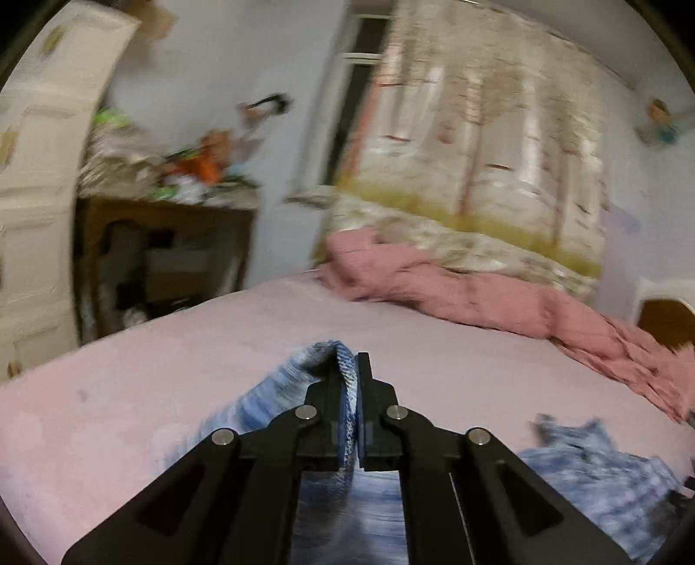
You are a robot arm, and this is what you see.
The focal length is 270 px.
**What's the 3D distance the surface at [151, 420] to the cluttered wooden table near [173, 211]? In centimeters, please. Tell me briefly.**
I'd say 84.0 centimeters.

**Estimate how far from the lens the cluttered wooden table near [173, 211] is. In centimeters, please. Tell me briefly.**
The depth is 79.7 centimeters.

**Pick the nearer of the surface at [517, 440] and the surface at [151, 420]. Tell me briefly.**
The surface at [151, 420] is nearer the lens.

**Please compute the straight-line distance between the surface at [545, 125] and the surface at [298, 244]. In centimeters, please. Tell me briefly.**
145.3 centimeters

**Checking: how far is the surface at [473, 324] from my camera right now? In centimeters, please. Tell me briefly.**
That's 85.2 centimeters.

